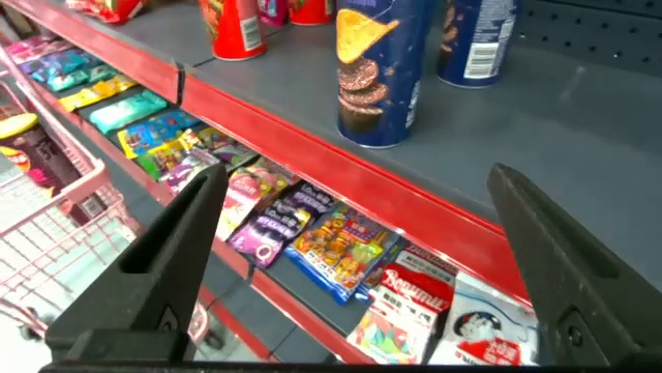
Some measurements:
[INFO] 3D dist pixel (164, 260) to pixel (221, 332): 115.5 cm
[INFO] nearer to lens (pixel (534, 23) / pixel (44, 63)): pixel (534, 23)
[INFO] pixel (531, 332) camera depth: 55.0 cm
